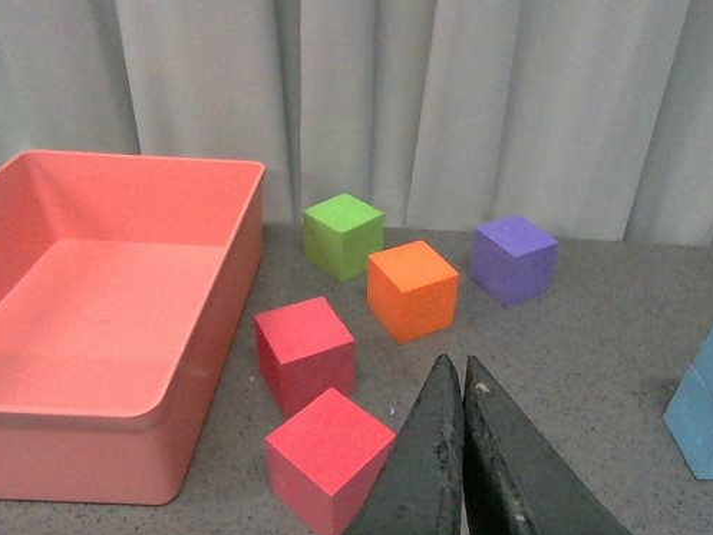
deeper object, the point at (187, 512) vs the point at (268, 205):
point at (268, 205)
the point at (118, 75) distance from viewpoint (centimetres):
63.8
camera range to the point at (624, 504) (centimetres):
38.5
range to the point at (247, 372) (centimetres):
49.1
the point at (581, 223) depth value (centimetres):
67.9
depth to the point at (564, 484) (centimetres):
6.7
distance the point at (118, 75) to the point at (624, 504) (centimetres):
63.4
